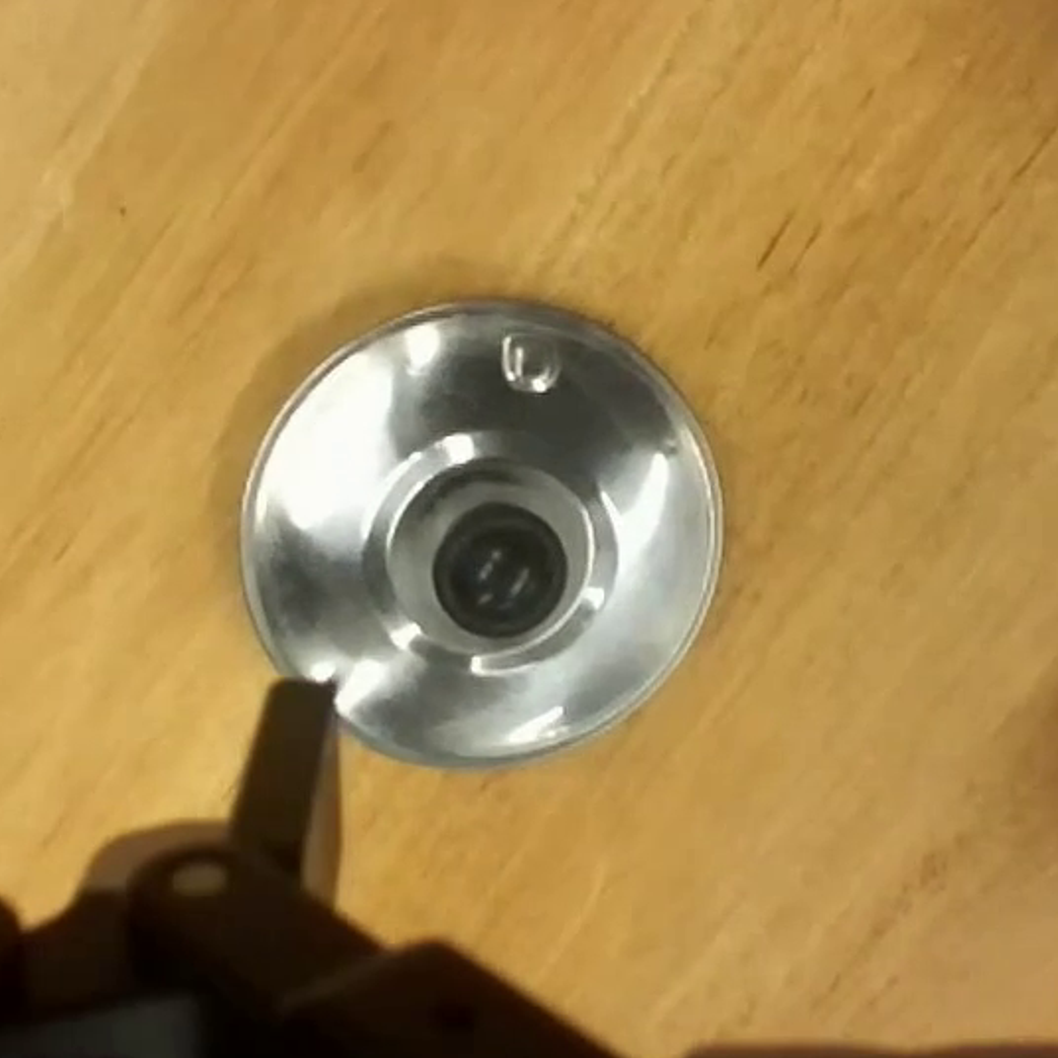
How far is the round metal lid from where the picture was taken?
I'd estimate 26.6 cm.

